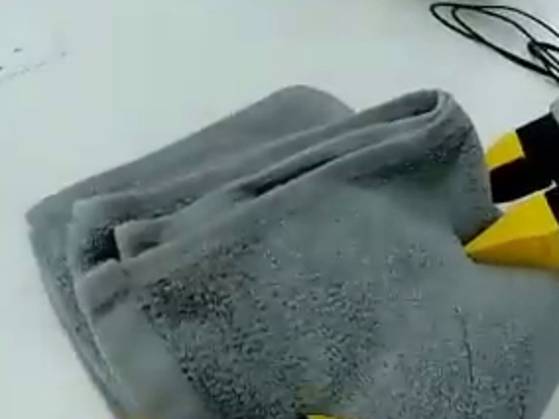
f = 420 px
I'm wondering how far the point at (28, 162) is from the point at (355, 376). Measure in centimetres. 19.9 cm.
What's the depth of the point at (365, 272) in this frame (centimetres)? 14.9 cm.
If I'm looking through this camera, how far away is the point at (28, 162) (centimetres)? 20.3 cm.
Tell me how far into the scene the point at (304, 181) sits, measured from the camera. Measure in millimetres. 163 mm.
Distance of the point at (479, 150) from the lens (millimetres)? 180 mm.
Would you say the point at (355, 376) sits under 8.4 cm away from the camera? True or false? False.
